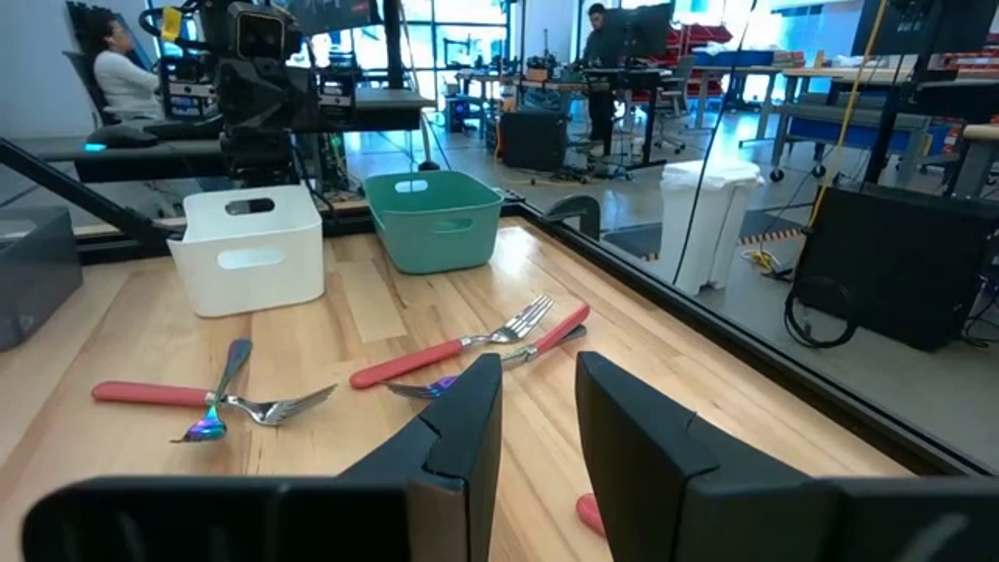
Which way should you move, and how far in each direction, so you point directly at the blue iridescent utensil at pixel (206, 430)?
The offset is 0.196 m to the left and 0.144 m down.
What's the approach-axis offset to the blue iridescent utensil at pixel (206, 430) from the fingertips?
The blue iridescent utensil at pixel (206, 430) is 0.171 m ahead.
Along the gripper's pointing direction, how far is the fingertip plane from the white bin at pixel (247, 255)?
0.358 m.
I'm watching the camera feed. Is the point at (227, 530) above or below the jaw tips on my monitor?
The point at (227, 530) appears below the jaw tips in the photo.
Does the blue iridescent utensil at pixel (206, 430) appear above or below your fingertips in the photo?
In the photo, the blue iridescent utensil at pixel (206, 430) is below the fingertips.
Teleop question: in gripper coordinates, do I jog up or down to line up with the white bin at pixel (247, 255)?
For pointing at the white bin at pixel (247, 255), the required vertical shift in the gripper frame is down.
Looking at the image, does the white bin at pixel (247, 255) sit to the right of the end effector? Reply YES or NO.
NO
